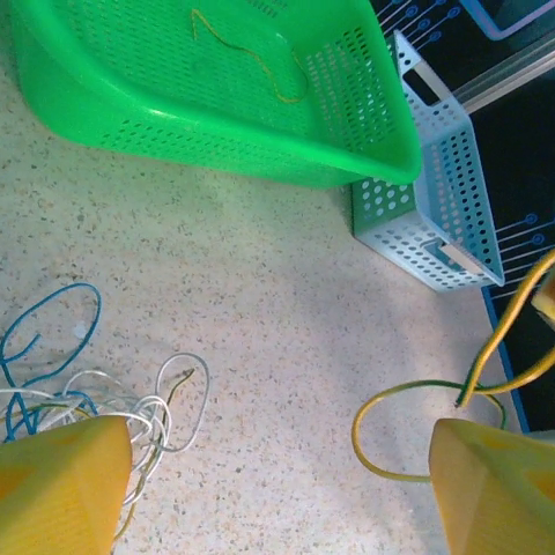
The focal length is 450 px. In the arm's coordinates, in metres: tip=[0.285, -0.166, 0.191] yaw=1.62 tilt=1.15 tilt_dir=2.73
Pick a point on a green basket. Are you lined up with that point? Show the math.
Green basket: pixel (192, 116)
Going straight down, the gripper lands at: (4, 477)
Gap right in the image ≈ 0.014 m
Gap up in the image ≈ 0.167 m
Image right, in the arm's axes = (cos(yaw), sin(yaw)) = (cos(1.62), sin(1.62)) = (-0.049, 0.999)
Image up, in the arm's axes = (-sin(yaw), cos(yaw)) = (-0.999, -0.049)
Move = gap right × image right + gap up × image up = 0.014 × (-0.049, 0.999) + 0.167 × (-0.999, -0.049) = (-0.168, 0.006) m
Target = tip + move = (0.285, -0.166) + (-0.168, 0.006) = (0.117, -0.160) m
Length of the move = √((-0.168)² + 0.006²) = 0.168 m
Lined up (within 0.02 m)? 0.168 ≥ 0.02, so no
